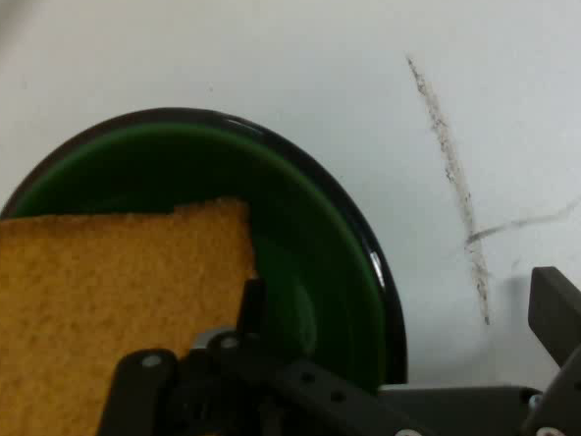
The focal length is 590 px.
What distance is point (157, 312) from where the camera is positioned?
21.2 cm

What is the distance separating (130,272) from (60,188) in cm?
4.0

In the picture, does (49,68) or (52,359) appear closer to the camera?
(52,359)

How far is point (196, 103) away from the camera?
0.259 m

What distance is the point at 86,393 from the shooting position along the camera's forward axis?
0.663 feet

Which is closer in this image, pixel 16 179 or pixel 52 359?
pixel 52 359

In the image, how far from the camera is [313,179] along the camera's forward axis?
0.657 ft

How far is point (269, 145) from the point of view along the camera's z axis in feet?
0.668

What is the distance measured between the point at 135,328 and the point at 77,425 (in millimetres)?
36

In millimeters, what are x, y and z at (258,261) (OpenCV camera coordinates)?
(-13, 17, 236)

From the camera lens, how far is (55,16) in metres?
0.283

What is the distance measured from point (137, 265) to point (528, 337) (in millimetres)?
143

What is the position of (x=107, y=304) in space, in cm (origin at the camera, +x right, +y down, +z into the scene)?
(-6.4, 3.1, 21.1)

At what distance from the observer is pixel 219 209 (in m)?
0.226

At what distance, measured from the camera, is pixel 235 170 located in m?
0.217

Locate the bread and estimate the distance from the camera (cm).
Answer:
(93, 302), 21.0 cm

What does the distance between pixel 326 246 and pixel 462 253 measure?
0.052 m

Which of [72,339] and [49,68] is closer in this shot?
[72,339]
